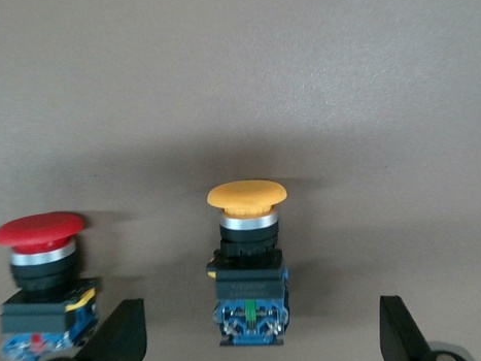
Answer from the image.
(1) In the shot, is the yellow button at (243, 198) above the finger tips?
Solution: yes
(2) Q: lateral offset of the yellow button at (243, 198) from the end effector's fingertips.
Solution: left 1.1cm
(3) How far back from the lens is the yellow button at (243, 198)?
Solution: roughly 19.3cm
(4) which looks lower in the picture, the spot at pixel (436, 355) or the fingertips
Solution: the spot at pixel (436, 355)
